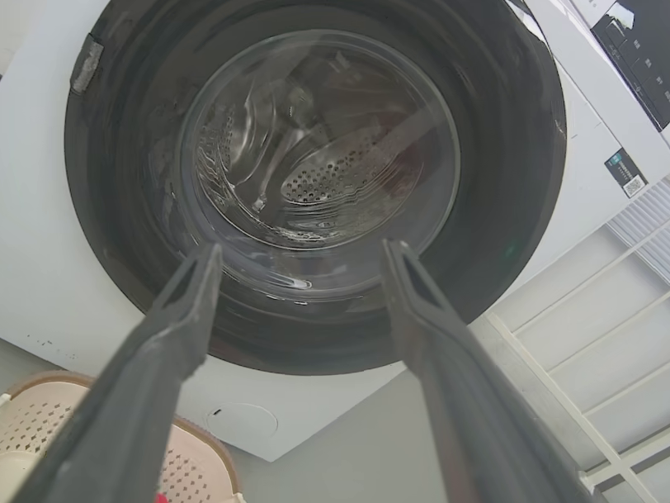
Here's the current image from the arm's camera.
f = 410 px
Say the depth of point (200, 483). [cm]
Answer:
It's about 52.9 centimetres away.
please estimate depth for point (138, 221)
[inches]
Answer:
Roughly 16.5 inches.
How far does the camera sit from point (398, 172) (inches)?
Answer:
18.6 inches from the camera.
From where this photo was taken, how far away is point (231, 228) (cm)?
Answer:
Looks like 50.8 centimetres.
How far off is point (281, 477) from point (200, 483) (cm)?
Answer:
About 26.7 centimetres, straight-line.
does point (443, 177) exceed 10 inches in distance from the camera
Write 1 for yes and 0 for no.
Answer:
1
